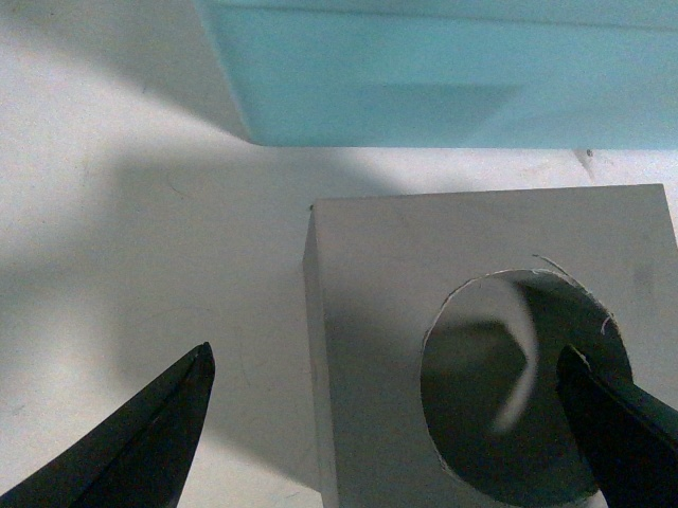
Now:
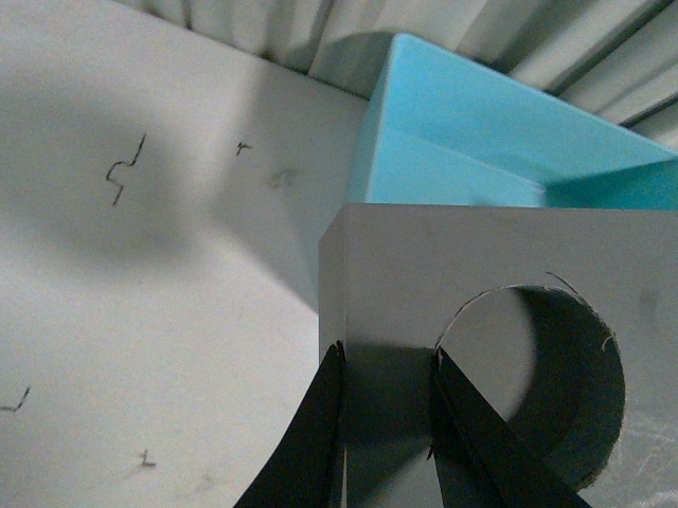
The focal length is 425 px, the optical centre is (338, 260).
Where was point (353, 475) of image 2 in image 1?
moved
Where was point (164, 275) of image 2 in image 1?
out of view
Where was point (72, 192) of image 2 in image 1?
out of view
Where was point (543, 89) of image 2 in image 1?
out of view
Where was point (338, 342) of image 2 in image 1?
on the gripper
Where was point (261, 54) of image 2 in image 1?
out of view
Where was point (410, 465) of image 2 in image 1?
moved
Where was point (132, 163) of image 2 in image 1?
out of view
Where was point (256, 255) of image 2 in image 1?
[96, 57]
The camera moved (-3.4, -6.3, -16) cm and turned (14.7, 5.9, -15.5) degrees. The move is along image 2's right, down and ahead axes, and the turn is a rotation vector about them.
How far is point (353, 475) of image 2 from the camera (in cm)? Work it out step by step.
Same point in image 1: it moved, so can't triangulate
Estimated depth ≈ 8.8 cm
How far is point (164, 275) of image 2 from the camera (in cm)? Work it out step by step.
Same point in image 1: out of view, so can't triangulate
Estimated depth ≈ 32.2 cm
